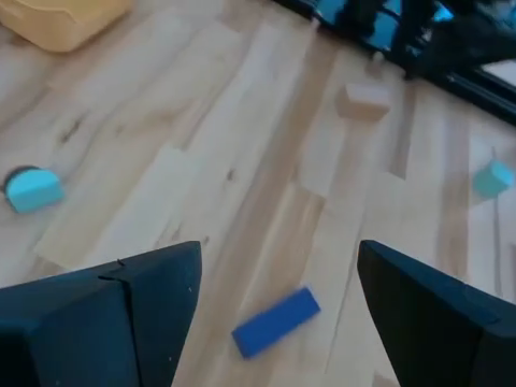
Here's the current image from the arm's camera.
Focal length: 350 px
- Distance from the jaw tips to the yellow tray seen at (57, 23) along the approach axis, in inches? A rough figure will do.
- Around 11 in
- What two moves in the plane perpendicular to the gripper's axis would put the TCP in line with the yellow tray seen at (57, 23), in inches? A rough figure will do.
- Left 8 in; up 4 in
